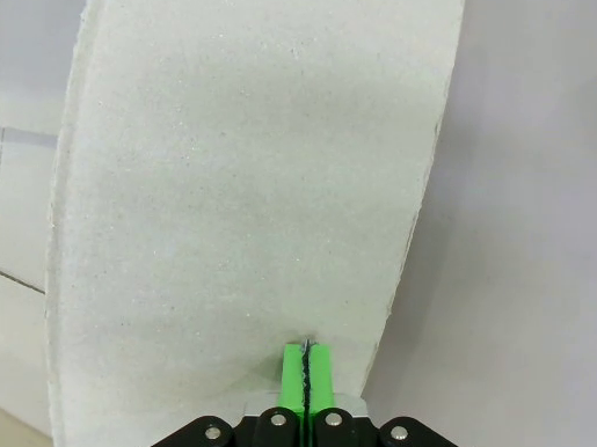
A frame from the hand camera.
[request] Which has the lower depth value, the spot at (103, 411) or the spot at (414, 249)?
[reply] The spot at (103, 411)
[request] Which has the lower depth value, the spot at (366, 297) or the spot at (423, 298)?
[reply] The spot at (366, 297)
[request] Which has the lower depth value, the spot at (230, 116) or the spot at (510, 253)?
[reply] The spot at (230, 116)
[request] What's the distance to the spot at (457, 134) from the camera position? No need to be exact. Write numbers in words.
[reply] Eighteen centimetres
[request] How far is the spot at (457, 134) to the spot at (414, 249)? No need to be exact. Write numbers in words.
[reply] Six centimetres
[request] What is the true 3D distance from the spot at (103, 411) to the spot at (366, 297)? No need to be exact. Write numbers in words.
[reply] Ten centimetres
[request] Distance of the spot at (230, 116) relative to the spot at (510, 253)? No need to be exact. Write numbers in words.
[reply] Fifteen centimetres
